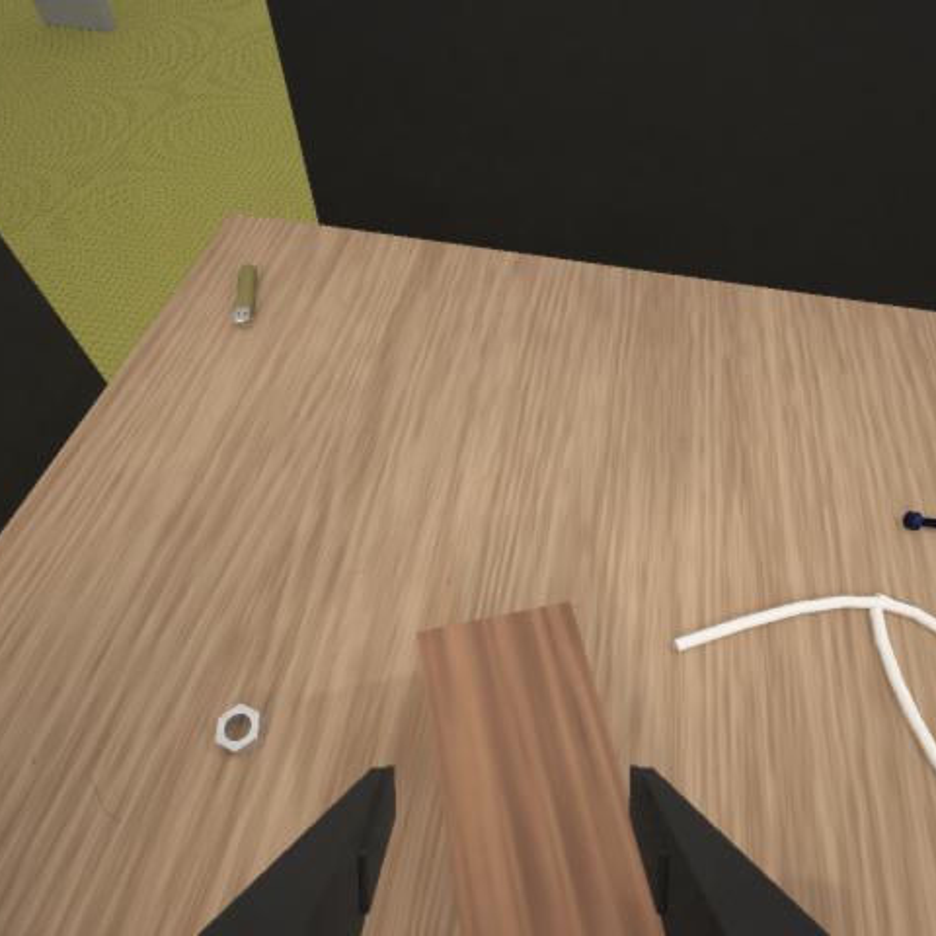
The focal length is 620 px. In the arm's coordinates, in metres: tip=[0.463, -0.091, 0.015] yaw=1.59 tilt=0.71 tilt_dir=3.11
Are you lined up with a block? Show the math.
Block: at (531, 782)
Where the gripper would land if it went straight down: (501, 822)
Error right in the picture ~ 0.009 m
Error up in the picture ~ 0.011 m
Picture right, in the arm's axes = (cos(yaw), sin(yaw)) = (cos(1.59), sin(1.59)) = (-0.019, 1.000)
Picture up, in the arm's axes = (-sin(yaw), cos(yaw)) = (-1.000, -0.019)
Move = error right * picture right + error up * picture up = 0.009 * (-0.019, 1.000) + 0.011 * (-1.000, -0.019) = (-0.011, 0.009) m
Target = tip + move = (0.463, -0.091) + (-0.011, 0.009) = (0.452, -0.082) m
Distance to move = sqrt((-0.011)**2 + 0.009**2) = 0.014 m
Lined up (within 0.02 m)? 0.014 < 0.02, so yes
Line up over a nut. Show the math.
Nut: at (233, 720)
Where the gripper would land if it went straight down: (501, 822)
Error right in the picture ~ -0.108 m
Error up in the picture ~ 0.041 m
Picture right, in the arm's axes = (cos(yaw), sin(yaw)) = (cos(1.59), sin(1.59)) = (-0.019, 1.000)
Picture up, in the arm's axes = (-sin(yaw), cos(yaw)) = (-1.000, -0.019)
Move = error right * picture right + error up * picture up = -0.108 * (-0.019, 1.000) + 0.041 * (-1.000, -0.019) = (-0.039, -0.109) m
Target = tip + move = (0.463, -0.091) + (-0.039, -0.109) = (0.424, -0.200) m
Distance to move = sqrt((-0.039)**2 + (-0.109)**2) = 0.116 m
Lined up before moving (within 0.02 m)? 0.116 >= 0.02, so no
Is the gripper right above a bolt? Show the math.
Bolt: at (919, 521)
Where the gripper would land if it went straight down: (501, 822)
Error right in the picture ~ 0.213 m
Error up in the picture ~ 0.139 m
Picture right, in the arm's axes = (cos(yaw), sin(yaw)) = (cos(1.59), sin(1.59)) = (-0.019, 1.000)
Picture up, in the arm's axes = (-sin(yaw), cos(yaw)) = (-1.000, -0.019)
Move = error right * picture right + error up * picture up = 0.213 * (-0.019, 1.000) + 0.139 * (-1.000, -0.019) = (-0.143, 0.210) m
Target = tip + move = (0.463, -0.091) + (-0.143, 0.210) = (0.320, 0.119) m
Distance to move = sqrt((-0.143)**2 + 0.210**2) = 0.254 m
Lined up (within 0.02 m)? 0.254 >= 0.02, so no
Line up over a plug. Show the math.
Plug: at (246, 295)
Where the gripper would land if it went straight down: (501, 822)
Error right in the picture ~ -0.158 m
Error up in the picture ~ 0.291 m
Picture right, in the arm's axes = (cos(yaw), sin(yaw)) = (cos(1.59), sin(1.59)) = (-0.019, 1.000)
Picture up, in the arm's axes = (-sin(yaw), cos(yaw)) = (-1.000, -0.019)
Move = error right * picture right + error up * picture up = -0.158 * (-0.019, 1.000) + 0.291 * (-1.000, -0.019) = (-0.288, -0.164) m
Target = tip + move = (0.463, -0.091) + (-0.288, -0.164) = (0.175, -0.255) m
Distance to move = sqrt((-0.288)**2 + (-0.164)**2) = 0.331 m
Lined up before moving (within 0.02 m)? 0.331 >= 0.02, so no
